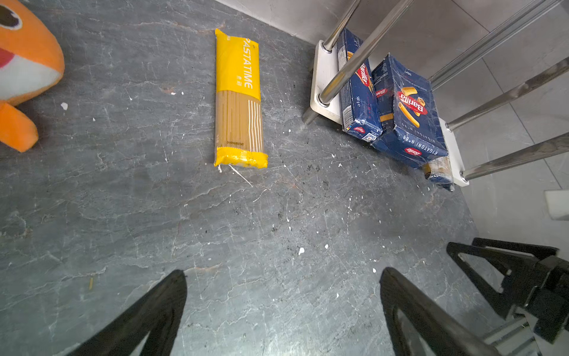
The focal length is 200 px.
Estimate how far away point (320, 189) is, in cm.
39.2
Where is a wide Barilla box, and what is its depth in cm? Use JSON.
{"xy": [412, 140], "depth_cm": 36.5}
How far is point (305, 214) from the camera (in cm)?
35.6
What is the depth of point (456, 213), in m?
0.579
